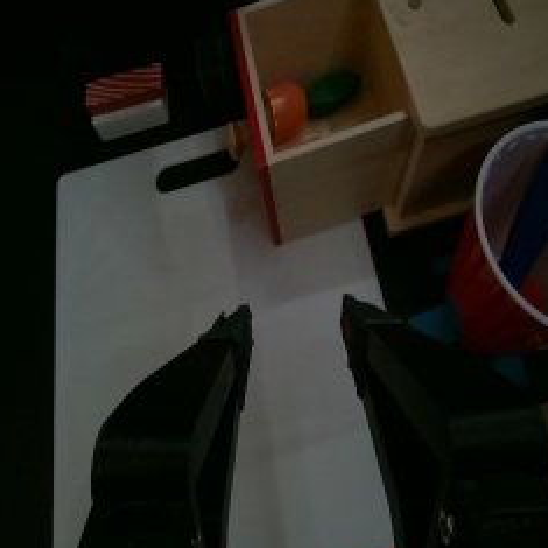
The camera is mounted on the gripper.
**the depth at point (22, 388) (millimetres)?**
Depth: 306 millimetres.

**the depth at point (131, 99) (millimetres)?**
Depth: 357 millimetres.

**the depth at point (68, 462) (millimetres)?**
Depth: 284 millimetres.

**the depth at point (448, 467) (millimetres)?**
Depth: 73 millimetres.

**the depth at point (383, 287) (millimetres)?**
Depth: 304 millimetres.

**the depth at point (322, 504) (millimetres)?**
Depth: 257 millimetres.

